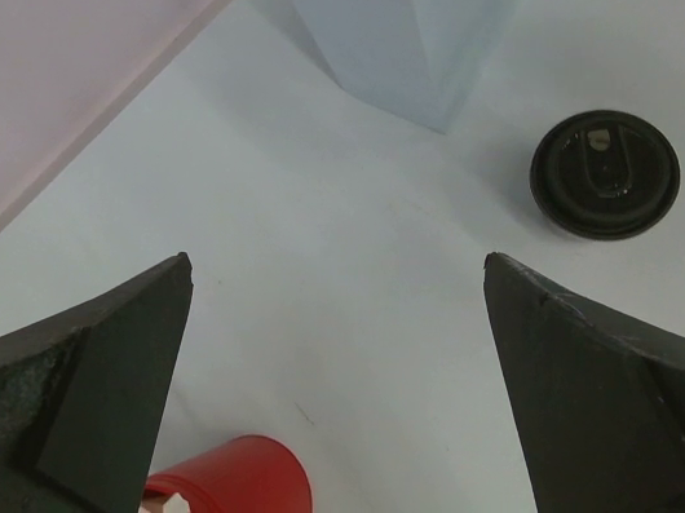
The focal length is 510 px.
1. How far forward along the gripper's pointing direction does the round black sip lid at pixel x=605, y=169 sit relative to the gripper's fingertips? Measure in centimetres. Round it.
14 centimetres
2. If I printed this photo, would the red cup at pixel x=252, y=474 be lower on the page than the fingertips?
yes
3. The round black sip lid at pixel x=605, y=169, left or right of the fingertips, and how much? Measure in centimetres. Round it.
right: 17 centimetres
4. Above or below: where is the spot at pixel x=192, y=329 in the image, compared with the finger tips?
below
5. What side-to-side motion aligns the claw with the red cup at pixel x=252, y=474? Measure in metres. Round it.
left: 0.06 metres
